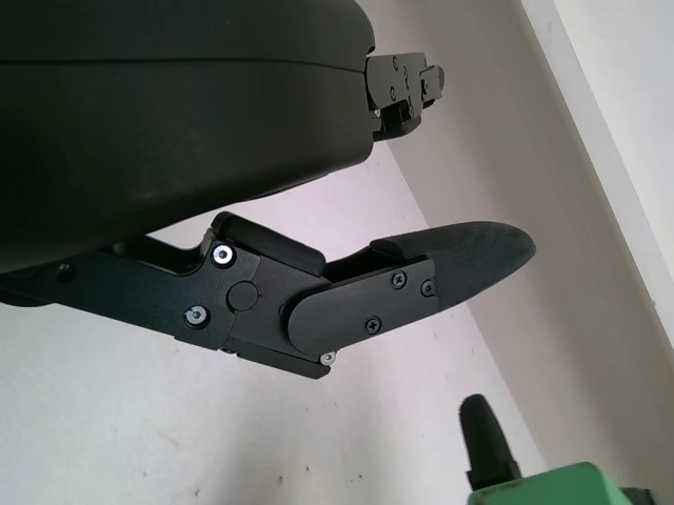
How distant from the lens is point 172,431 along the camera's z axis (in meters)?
0.197

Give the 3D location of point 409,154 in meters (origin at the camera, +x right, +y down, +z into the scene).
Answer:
(0.105, -0.137, 0.599)

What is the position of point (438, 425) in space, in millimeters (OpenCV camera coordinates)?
(104, 180, 418)

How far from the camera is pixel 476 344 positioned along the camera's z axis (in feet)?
1.995

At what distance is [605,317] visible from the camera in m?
0.552

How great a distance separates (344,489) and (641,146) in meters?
0.451

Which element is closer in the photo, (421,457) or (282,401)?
(282,401)

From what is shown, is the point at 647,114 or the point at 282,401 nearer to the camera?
the point at 282,401

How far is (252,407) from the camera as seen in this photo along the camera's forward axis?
0.791 ft

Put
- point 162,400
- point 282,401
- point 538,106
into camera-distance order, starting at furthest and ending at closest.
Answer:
point 538,106 → point 282,401 → point 162,400

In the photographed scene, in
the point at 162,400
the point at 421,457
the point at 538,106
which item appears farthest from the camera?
the point at 538,106

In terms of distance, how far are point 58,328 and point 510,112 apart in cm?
51.6

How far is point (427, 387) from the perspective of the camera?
0.428 meters

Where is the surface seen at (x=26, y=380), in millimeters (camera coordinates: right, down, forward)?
(-121, 51, 159)

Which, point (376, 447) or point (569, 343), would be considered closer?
point (376, 447)

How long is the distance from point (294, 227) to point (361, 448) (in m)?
0.184

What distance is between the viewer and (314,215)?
0.395m

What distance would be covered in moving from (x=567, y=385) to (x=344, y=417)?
0.471m

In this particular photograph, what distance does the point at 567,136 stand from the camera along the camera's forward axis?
1.592 feet

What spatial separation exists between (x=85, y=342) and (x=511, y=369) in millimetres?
630

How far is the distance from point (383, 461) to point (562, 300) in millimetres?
383

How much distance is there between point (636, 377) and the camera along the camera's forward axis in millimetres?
563

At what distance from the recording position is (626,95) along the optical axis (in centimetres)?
42.9
